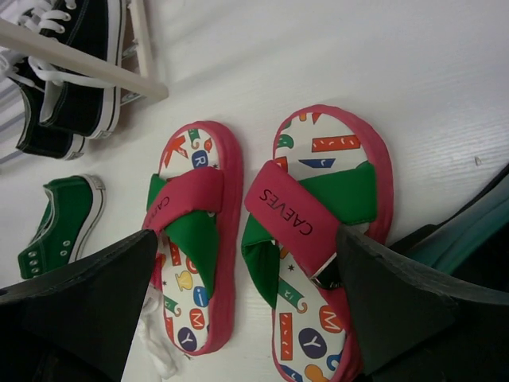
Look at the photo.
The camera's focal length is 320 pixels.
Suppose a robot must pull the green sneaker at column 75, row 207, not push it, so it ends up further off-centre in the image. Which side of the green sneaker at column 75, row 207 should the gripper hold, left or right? left
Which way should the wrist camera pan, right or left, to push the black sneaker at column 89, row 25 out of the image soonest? right
